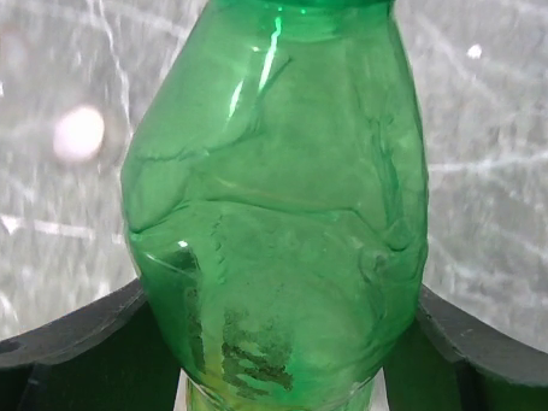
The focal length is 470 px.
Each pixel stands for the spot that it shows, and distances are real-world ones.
distance from pixel 111,30 to pixel 298,128 - 42.7 centimetres.
pixel 111,30 distance from viewpoint - 44.2 centimetres.
farther from viewpoint pixel 127,335 vs pixel 298,128 - Pixel 127,335.
farther one between pixel 135,242 and pixel 154,339 - Pixel 154,339.
